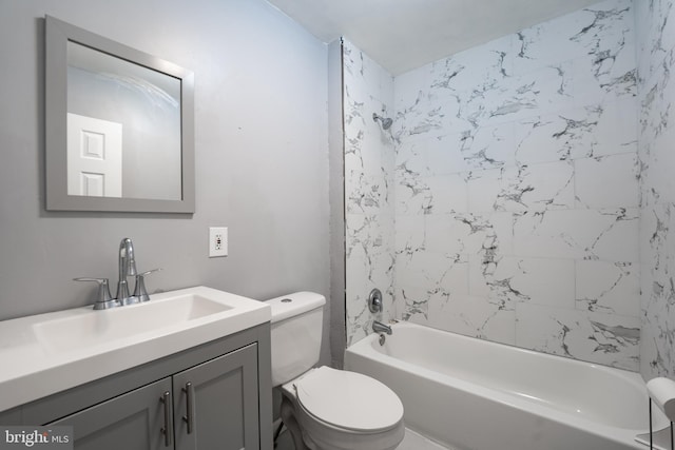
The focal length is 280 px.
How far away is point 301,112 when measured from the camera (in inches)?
68.7

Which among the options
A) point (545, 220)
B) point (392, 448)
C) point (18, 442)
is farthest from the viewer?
point (545, 220)

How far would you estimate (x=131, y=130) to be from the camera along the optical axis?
110 cm

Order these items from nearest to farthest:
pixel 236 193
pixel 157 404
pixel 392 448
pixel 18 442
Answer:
1. pixel 18 442
2. pixel 157 404
3. pixel 392 448
4. pixel 236 193

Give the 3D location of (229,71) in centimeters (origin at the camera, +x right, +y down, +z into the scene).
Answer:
(-53, -76, 140)

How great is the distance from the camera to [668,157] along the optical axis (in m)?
1.17

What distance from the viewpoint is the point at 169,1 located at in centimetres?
118

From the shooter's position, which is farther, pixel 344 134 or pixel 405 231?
pixel 405 231

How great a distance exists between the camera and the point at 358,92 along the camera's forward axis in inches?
77.4

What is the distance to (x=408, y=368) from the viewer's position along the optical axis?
1.65m

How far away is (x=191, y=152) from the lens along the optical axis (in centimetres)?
123

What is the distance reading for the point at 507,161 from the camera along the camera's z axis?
186 centimetres

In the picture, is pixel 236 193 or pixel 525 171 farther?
pixel 525 171

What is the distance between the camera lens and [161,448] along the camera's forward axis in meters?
0.74

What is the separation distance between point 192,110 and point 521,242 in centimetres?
200

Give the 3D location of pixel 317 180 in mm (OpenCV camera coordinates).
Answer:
(-128, -290, 1846)

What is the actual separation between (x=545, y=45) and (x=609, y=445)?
2073 mm

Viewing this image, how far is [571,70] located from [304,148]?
1644 millimetres

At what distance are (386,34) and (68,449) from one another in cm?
228

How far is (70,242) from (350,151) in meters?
1.47

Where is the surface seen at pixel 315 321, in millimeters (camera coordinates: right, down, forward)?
(-112, 501, 1457)

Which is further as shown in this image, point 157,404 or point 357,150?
point 357,150

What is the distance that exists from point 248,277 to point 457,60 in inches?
81.5
